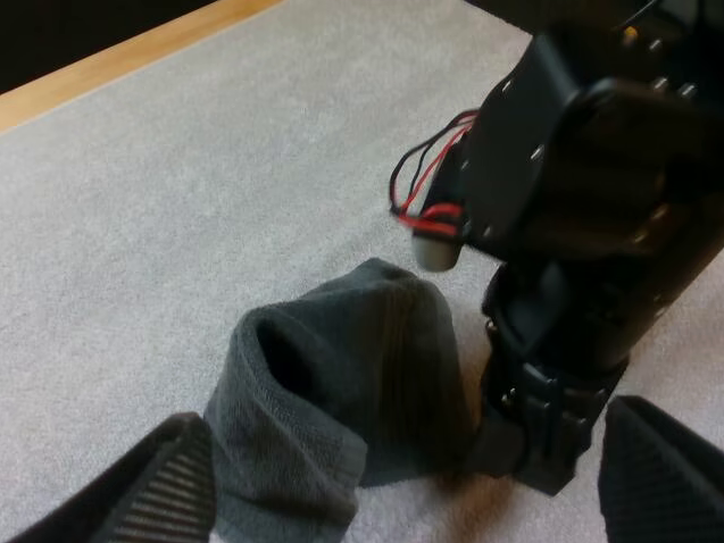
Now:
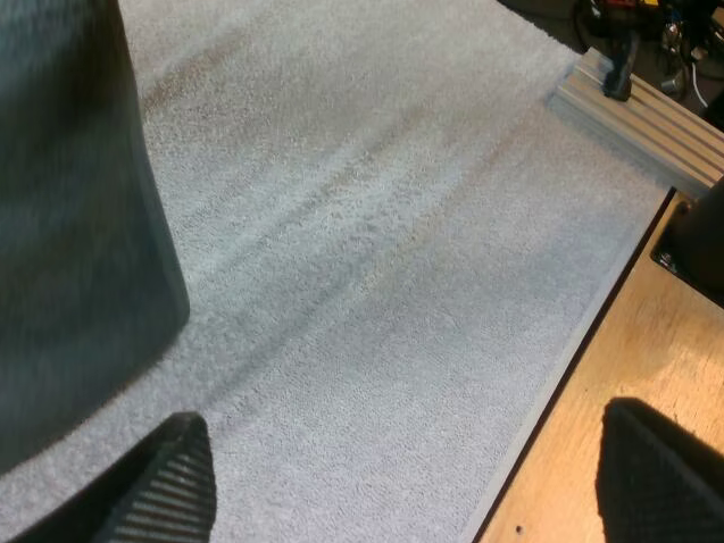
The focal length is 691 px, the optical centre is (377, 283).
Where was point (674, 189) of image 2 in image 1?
out of view
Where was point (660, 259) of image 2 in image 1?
out of view
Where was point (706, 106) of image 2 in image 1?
out of view
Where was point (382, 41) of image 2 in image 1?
hidden
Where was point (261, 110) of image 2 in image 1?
hidden
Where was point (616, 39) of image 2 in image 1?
out of view
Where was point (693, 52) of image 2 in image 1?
out of view
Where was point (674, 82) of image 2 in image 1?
out of view
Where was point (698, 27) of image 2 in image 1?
out of view
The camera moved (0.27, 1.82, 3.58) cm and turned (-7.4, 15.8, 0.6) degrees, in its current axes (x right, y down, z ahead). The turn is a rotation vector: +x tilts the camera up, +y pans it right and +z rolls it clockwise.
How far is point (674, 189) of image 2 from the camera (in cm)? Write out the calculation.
Match in image 1: out of view, so can't triangulate
Estimated depth ≈ 55.4 cm
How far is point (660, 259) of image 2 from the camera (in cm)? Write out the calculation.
Match in image 1: out of view, so can't triangulate
Estimated depth ≈ 50.6 cm
